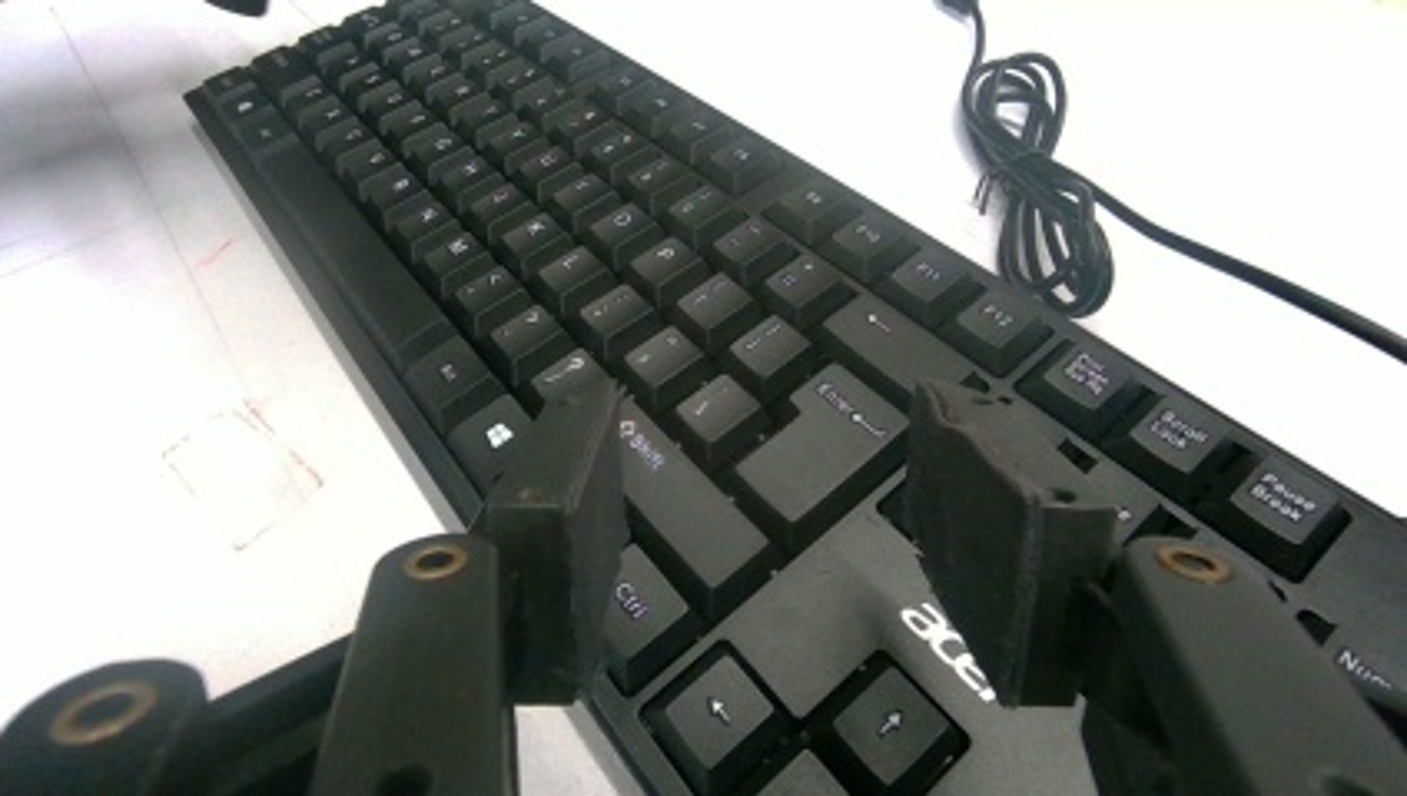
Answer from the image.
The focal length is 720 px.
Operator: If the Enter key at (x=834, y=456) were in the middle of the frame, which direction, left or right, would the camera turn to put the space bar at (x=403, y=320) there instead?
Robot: Left.
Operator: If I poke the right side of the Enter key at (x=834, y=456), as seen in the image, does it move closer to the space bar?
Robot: Yes.
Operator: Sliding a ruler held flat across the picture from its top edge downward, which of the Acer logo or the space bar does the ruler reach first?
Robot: The space bar.
